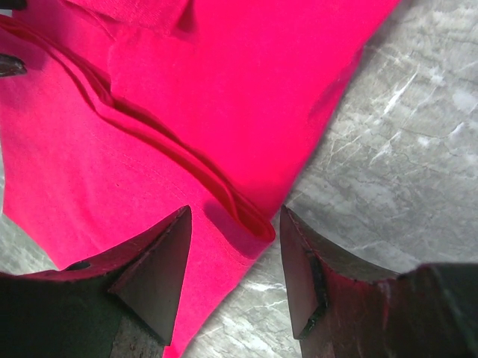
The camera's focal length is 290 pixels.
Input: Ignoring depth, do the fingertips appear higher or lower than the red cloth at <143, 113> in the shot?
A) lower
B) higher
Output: A
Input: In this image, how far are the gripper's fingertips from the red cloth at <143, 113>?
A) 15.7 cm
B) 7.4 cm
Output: B
